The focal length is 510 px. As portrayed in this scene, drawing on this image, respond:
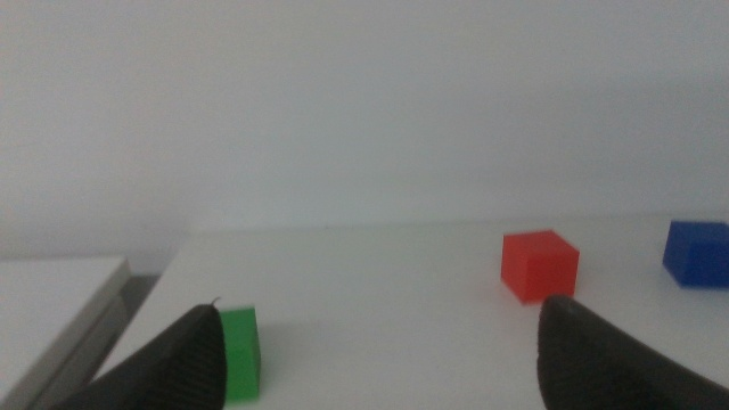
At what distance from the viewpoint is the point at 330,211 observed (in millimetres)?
657

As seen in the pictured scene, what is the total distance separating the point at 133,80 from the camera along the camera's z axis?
0.586 metres

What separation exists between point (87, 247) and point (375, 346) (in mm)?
449

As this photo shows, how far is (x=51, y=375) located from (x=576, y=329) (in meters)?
0.473

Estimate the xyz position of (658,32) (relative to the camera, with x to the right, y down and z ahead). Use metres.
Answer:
(0.325, -0.197, 0.582)

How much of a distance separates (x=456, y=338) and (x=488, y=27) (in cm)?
34.9

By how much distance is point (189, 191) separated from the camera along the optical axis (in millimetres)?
641

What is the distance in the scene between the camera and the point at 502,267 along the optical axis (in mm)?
513

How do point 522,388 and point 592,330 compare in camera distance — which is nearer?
point 592,330

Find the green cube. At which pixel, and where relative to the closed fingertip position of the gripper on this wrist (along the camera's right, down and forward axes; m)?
[240, 353], offset (-0.092, 0.071, 0.235)

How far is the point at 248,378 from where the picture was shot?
0.363 meters

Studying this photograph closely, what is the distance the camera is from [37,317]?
1.574 ft

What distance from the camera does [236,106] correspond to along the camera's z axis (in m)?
0.601

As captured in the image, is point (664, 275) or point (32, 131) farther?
point (32, 131)

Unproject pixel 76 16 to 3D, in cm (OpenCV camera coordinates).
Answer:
(-31.7, -20.7, 55.9)

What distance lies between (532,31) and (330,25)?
0.738ft

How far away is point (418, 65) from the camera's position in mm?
590

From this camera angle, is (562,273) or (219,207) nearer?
(562,273)
